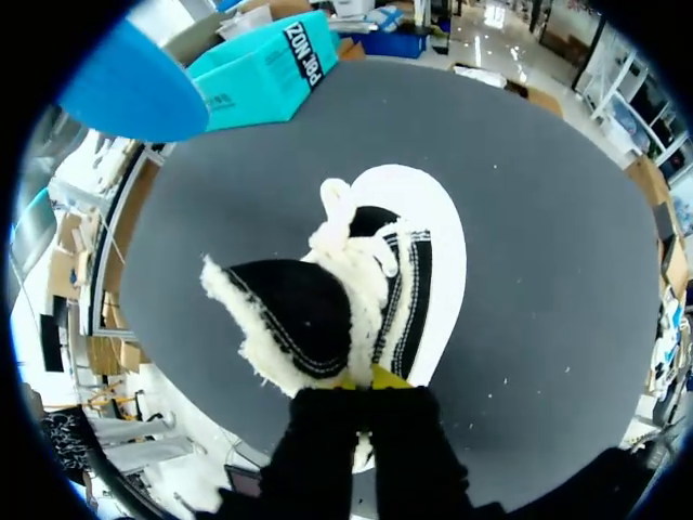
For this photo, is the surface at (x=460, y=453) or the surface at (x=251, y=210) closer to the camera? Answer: That would be the surface at (x=460, y=453).
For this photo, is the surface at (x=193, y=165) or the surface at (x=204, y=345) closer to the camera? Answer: That would be the surface at (x=204, y=345).
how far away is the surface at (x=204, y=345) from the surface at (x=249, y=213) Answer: I'd say 7 inches.
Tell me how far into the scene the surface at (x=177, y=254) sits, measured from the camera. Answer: About 11 inches from the camera.
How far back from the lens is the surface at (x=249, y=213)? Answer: Approximately 10 inches.
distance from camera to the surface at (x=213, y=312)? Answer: Depth: 10 inches.
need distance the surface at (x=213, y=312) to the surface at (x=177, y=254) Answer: Estimated: 6 inches.
